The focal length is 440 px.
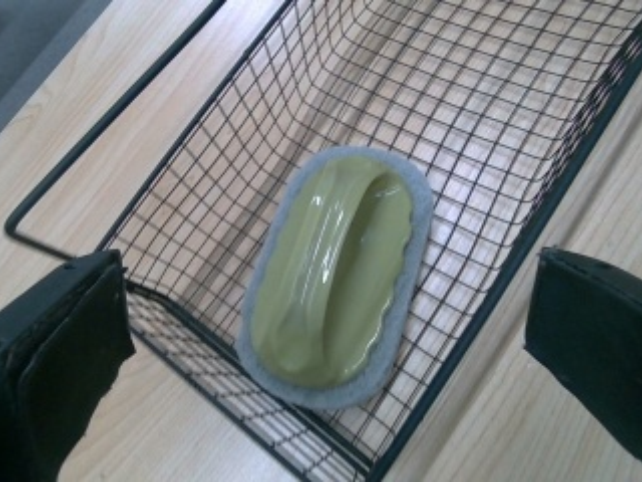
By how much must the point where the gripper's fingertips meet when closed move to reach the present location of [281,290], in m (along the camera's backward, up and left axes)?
(-0.076, -0.014, 0.016)

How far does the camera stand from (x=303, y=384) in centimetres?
18.9

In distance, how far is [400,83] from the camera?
270 mm

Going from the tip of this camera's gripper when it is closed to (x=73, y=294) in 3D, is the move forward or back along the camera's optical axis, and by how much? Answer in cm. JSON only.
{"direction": "back", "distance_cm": 4.6}

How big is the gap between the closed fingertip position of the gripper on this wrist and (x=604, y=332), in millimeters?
62

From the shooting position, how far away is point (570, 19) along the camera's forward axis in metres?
0.262

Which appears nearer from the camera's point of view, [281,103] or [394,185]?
[394,185]

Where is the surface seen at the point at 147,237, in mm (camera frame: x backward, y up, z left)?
(-273, 2, 113)

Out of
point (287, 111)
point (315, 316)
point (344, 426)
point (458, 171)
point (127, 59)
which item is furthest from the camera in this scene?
point (127, 59)

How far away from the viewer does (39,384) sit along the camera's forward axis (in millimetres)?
59

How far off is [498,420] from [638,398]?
14.7 cm

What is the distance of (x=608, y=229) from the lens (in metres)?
0.223

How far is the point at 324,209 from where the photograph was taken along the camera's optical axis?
7.87 inches

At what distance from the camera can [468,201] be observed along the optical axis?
0.784 feet

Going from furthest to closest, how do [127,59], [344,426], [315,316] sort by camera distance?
[127,59]
[344,426]
[315,316]

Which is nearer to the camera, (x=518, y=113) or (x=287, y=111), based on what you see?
(x=518, y=113)

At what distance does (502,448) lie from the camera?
0.200 meters

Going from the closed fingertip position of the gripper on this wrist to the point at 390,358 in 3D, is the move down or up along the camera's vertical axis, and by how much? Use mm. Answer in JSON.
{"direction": "down", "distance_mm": 45}

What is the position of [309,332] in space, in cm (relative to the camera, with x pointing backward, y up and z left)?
(-18.1, -3.8, 0.5)

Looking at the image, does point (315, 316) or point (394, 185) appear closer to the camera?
point (315, 316)

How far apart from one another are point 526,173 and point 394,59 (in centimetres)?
10.7

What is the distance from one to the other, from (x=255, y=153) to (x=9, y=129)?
23.2 centimetres

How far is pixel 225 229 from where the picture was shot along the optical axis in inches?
10.29

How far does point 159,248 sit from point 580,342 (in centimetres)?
23.9

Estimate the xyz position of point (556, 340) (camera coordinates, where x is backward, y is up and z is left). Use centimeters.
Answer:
(-8.6, -1.9, -4.4)

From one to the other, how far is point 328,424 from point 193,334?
0.290ft

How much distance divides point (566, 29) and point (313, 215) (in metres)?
0.190
